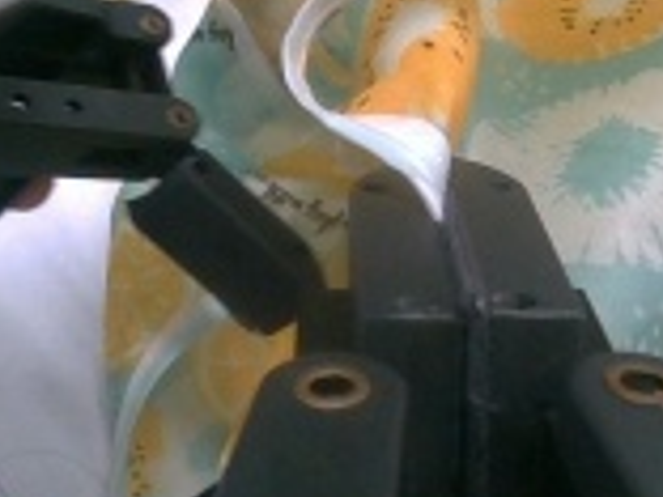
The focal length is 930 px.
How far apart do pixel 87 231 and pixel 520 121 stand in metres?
0.19

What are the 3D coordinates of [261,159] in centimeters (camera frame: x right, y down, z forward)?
(-1.4, -1.8, 17.9)

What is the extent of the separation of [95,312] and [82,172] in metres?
0.12

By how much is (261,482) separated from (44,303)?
0.24 meters

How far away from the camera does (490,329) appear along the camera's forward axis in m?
0.08

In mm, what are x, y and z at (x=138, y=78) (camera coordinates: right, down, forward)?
(-39, -35, 187)

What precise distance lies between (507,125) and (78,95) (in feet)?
0.26

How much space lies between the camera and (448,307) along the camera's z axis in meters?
0.08

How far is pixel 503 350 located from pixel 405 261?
0.01 meters

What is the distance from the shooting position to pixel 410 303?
0.08 meters

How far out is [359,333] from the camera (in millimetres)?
82

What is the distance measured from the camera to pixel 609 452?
6.6cm

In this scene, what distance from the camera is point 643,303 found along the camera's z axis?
0.447ft

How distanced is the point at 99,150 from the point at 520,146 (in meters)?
0.08

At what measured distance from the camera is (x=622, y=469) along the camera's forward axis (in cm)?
6.4

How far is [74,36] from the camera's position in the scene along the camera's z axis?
0.578ft

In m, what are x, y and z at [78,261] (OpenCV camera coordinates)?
(-0.079, 0.004, 0.293)

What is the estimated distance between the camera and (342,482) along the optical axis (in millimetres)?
63
